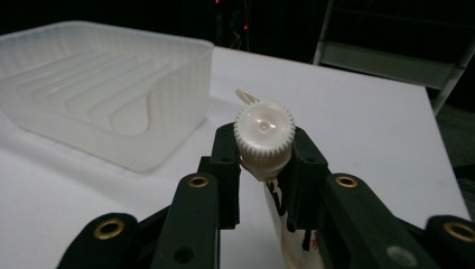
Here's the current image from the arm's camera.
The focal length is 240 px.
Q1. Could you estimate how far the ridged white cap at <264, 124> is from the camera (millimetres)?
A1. about 85 millimetres

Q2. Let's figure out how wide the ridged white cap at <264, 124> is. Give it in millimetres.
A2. about 20 millimetres

